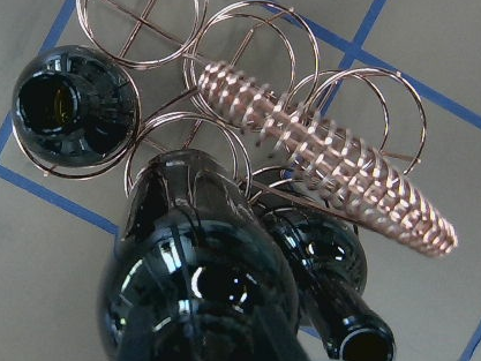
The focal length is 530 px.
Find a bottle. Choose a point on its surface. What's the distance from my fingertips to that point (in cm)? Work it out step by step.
Where the fingertips would meet: pixel (204, 338), depth: about 16.0 cm
Bottle: pixel (75, 112), depth: about 21.5 cm
Forward = object depth - fingertip depth = 21.5 - 16.0 = 5.5 cm
Right of the fingertips: about -4.8 cm
Down from the fingertips: about -7.1 cm
Straight-line distance = sqrt(forward^2 + right^2 + down^2) = sqrt(5.5^2 + (-4.8)^2 + (-7.1)^2) = 10.2 cm
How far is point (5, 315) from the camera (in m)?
0.479
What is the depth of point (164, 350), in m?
0.152
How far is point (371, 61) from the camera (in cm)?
47.0
